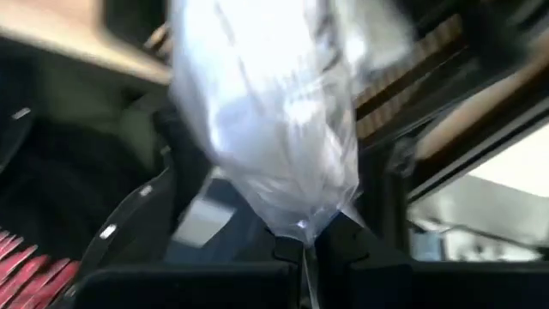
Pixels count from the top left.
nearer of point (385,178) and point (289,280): Point (289,280).
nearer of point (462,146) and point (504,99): Point (504,99).
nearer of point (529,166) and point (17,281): Point (529,166).
